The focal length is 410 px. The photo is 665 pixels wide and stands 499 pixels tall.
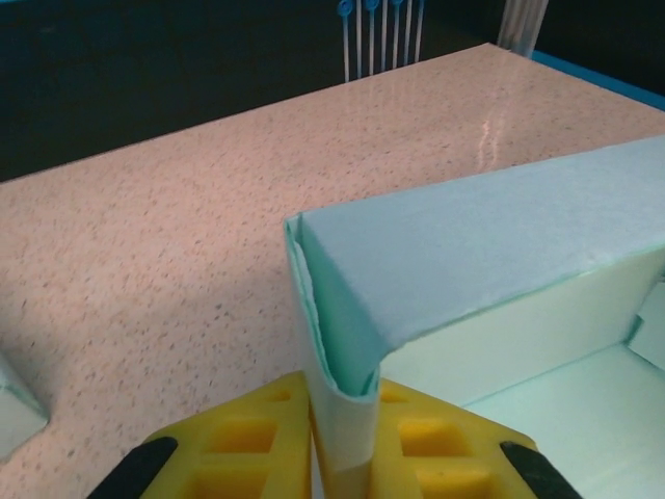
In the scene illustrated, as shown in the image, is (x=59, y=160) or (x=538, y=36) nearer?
(x=59, y=160)

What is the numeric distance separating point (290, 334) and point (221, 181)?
0.18 metres

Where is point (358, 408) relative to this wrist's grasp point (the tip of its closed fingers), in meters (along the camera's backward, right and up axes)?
(0.036, 0.002, 0.012)

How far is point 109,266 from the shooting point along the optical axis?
303 mm

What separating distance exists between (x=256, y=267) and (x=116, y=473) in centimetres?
24.3

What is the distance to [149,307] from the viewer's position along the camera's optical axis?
274 millimetres

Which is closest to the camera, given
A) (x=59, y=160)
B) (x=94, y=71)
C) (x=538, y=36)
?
(x=94, y=71)

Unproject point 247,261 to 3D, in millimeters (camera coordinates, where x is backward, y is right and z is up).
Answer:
(-300, -63, -9)

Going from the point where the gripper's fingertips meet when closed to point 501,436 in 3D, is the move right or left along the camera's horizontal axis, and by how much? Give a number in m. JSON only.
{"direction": "right", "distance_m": 0.026}

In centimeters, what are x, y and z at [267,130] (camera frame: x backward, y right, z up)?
(-43.5, -7.0, 12.7)

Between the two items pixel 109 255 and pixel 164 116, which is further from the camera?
pixel 164 116

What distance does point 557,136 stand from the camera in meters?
0.41

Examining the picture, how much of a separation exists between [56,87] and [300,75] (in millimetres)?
248

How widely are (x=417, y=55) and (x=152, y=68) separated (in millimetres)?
339

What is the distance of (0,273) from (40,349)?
92 mm

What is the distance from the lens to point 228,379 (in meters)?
0.23

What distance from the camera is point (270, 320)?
0.26 metres

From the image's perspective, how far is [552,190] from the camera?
0.300 ft

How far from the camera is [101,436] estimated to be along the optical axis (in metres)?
0.21

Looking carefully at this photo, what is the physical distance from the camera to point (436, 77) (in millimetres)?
513

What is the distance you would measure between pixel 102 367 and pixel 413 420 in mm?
235

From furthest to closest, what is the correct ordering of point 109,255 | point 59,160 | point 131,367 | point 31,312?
point 59,160 → point 109,255 → point 31,312 → point 131,367

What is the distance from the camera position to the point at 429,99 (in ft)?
1.55

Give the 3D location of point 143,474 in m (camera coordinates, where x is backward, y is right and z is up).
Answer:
(-0.055, -0.026, -0.031)

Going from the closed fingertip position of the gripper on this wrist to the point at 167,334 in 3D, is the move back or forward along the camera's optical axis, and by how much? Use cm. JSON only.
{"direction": "forward", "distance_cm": 16.5}

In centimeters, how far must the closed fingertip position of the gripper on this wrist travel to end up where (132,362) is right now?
19.8

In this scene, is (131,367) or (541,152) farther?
(541,152)
